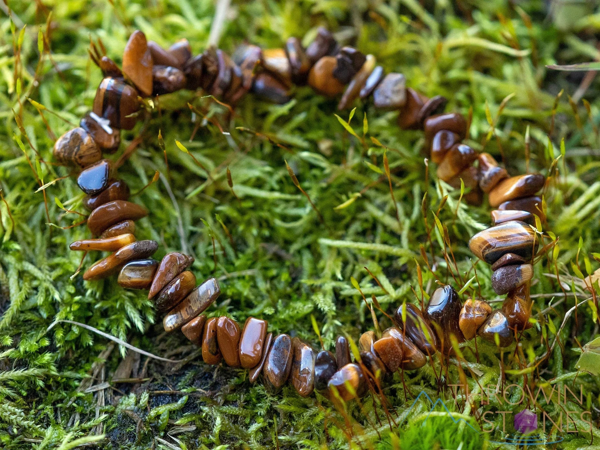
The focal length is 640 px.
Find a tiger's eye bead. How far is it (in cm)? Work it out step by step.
Pixel: (121, 259)
Edges: (83, 277), (156, 242)
Size in pixels = √((156 − 83)² + (277 − 242)²) = 81 px
Actual size ≈ 1.1 cm
Depth = focal length × actual size ÷ size in pixels = 640 × 1.1 ÷ 81 = 8.7 cm
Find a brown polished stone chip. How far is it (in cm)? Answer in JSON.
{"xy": [114, 215], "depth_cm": 8.7}
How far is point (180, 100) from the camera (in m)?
0.099
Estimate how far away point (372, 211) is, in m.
0.097
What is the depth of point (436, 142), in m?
0.094
